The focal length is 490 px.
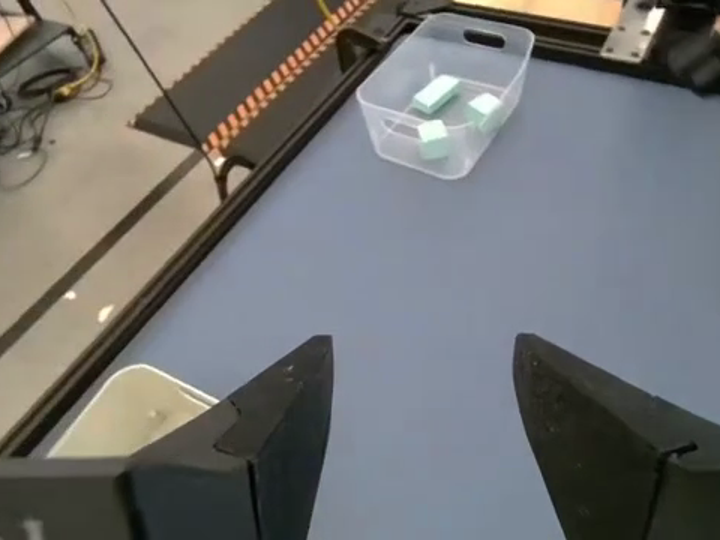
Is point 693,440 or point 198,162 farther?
point 198,162

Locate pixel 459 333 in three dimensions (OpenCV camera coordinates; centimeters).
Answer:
(9.1, 5.8, 43.7)

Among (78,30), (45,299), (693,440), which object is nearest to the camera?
(693,440)

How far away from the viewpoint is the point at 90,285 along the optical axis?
1.649 m

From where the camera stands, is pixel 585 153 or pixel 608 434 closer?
pixel 608 434

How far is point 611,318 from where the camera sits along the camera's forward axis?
1.379 ft

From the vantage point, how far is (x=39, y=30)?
2.447 meters

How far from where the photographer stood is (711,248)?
444mm

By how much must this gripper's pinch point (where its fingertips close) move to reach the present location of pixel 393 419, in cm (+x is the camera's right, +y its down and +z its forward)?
(1.3, 10.4, 29.3)

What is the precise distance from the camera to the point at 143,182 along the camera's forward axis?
191.5 cm

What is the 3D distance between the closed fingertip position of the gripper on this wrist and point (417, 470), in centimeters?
30.1

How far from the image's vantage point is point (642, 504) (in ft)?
0.198

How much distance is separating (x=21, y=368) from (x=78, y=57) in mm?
1730

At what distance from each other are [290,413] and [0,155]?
262.8 cm

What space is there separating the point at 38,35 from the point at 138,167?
1101 millimetres

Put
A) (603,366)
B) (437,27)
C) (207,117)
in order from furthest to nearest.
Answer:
1. (207,117)
2. (437,27)
3. (603,366)

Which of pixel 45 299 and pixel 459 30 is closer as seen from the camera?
pixel 459 30

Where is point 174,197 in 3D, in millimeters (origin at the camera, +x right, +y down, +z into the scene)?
(-685, -269, 1836)

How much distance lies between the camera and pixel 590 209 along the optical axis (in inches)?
19.40

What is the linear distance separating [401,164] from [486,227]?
136 millimetres

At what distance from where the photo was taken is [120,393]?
0.376m

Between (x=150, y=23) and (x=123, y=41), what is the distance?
185 mm

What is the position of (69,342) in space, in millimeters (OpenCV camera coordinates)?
(-893, 225, 1528)

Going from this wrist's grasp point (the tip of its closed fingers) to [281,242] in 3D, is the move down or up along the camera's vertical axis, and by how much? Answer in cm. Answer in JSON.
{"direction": "up", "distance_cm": 5.0}

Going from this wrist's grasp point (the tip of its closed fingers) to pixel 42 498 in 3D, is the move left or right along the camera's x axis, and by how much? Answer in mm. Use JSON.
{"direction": "left", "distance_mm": 39}

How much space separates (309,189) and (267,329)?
0.602 ft

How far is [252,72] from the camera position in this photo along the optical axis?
2235 millimetres
